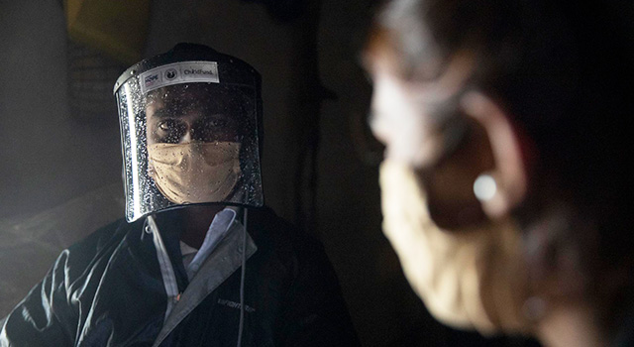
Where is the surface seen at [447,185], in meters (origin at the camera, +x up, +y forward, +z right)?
(-0.02, 0.63, 0.16)

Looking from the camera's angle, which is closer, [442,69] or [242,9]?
[442,69]

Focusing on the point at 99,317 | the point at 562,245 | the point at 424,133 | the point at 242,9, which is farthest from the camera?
the point at 242,9

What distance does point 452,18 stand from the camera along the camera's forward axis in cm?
54

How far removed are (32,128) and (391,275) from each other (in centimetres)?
103

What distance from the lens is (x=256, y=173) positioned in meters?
1.12

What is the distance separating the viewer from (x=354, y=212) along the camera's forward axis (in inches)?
45.1

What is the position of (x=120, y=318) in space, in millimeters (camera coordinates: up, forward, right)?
(-292, 1024, -396)

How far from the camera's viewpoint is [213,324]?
1002mm

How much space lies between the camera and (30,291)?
1.20 metres

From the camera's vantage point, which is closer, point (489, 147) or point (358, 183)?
point (489, 147)

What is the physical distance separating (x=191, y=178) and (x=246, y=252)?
190 mm

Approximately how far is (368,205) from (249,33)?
0.53 metres

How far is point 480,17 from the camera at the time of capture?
1.71 ft

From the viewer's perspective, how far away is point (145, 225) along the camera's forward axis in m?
1.15

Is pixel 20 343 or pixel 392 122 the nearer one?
pixel 392 122

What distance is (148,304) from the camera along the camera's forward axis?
1035 mm

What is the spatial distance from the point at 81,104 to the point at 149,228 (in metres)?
0.48

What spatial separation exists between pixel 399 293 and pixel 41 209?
3.21 ft

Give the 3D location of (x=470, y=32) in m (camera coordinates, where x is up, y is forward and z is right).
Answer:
(0.15, 0.53, 0.16)

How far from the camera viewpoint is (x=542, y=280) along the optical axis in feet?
1.66

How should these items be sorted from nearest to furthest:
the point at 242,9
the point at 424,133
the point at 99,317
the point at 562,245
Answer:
1. the point at 562,245
2. the point at 424,133
3. the point at 99,317
4. the point at 242,9

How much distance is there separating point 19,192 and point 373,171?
0.96m
